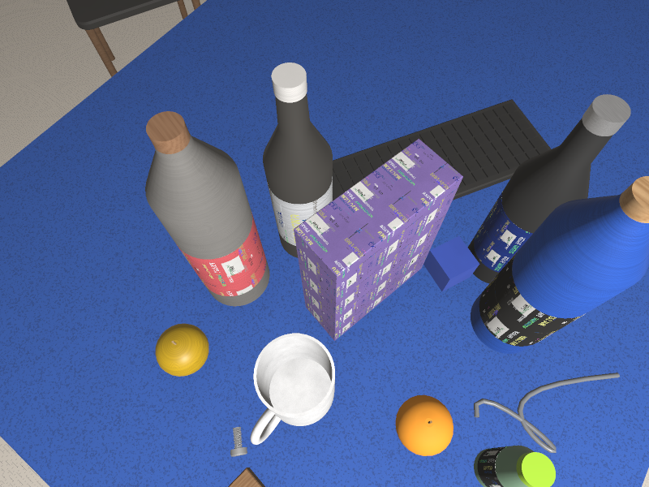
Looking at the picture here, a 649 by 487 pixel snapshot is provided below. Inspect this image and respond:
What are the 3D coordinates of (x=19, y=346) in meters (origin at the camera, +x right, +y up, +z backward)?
(-0.399, -0.134, -0.594)

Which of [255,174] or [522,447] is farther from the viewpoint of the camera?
[255,174]

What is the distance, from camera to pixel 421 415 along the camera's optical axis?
49.6 centimetres

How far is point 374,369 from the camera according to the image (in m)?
0.576

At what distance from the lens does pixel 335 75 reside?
0.799 meters

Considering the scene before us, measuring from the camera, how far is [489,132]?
718 mm

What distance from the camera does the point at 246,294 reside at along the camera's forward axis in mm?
586

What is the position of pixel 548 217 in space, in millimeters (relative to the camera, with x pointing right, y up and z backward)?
(199, 23, -403)

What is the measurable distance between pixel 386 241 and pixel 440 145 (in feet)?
1.149

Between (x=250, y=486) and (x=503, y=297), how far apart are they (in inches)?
13.53

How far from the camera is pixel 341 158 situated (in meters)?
0.703

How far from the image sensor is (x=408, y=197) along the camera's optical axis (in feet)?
1.388

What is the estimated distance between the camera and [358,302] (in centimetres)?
52.3

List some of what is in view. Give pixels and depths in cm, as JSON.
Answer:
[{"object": "bottle", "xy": [566, 269], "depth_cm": 37.9}, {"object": "mug", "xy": [293, 383], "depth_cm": 56.5}]

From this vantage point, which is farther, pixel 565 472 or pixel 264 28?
pixel 264 28

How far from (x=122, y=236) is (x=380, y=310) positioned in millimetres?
386

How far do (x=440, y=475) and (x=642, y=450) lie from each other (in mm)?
239

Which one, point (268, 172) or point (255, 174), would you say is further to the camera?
point (255, 174)
